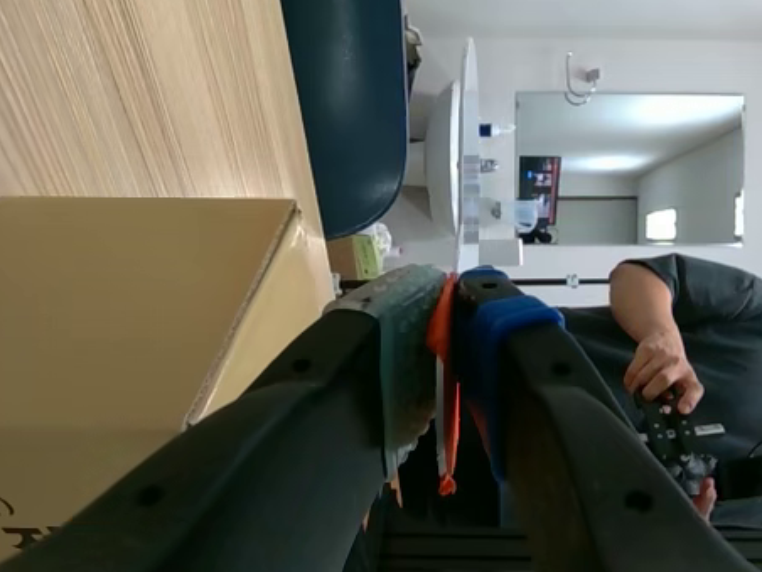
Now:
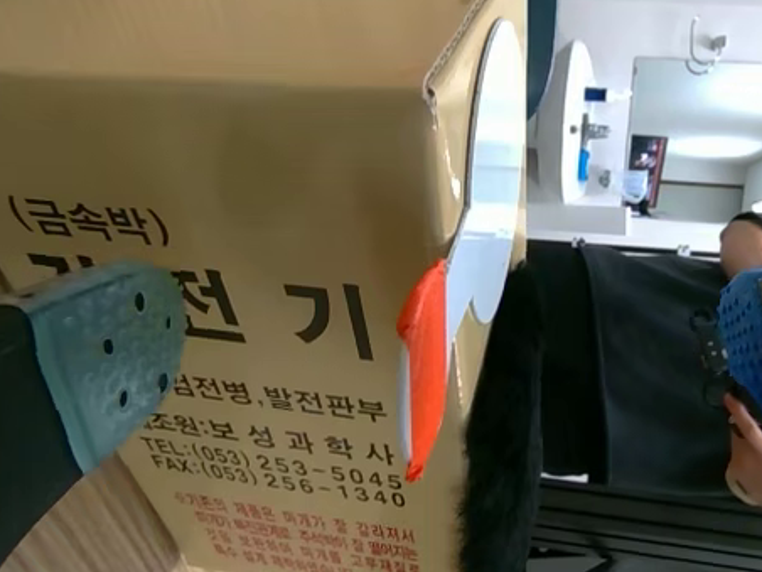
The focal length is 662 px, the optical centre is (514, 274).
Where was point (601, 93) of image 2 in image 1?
[485, 129]
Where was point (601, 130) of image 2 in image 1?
[488, 164]
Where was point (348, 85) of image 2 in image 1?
[131, 427]
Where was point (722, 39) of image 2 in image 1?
[596, 72]
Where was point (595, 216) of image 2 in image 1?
[489, 249]
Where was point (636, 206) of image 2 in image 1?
[529, 235]
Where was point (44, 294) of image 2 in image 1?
on the gripper
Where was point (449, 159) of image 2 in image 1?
hidden
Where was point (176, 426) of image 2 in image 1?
out of view
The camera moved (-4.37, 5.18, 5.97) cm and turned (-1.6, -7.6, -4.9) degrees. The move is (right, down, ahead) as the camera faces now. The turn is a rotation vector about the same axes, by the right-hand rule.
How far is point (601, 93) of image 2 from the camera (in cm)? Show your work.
Same point in image 1: (485, 129)
Lens distortion: small
Without the rotation = (485, 129) rotated by (1.6, 7.6, 4.9) degrees = (586, 111)
Shift in y = 111 - 93 = 18 px
Pixels from centre = 111 - 274 = -163 px
Depth = (focal length × move down - pixels from centre × move ahead) / shift = (662 × 5.18 - (-163) × 5.97) / 18 = (3429.16 - (-973.11)) / 18 = 4402.27 / 18 = 244.6 cm
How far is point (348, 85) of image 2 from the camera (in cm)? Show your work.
Same point in image 1: (131, 427)
Lens distortion: small
Without the rotation = (131, 427) rotated by (1.6, 7.6, 4.9) degrees = (232, 371)
Shift in y = 371 - 85 = 286 px
Pixels from centre = 371 - 274 = 97 px
Depth = (focal length × move down - pixels from centre × move ahead) / shift = (662 × 5.18 - 97 × 5.97) / 286 = (3429.16 - 579.09) / 286 = 2850.07 / 286 = 10.0 cm
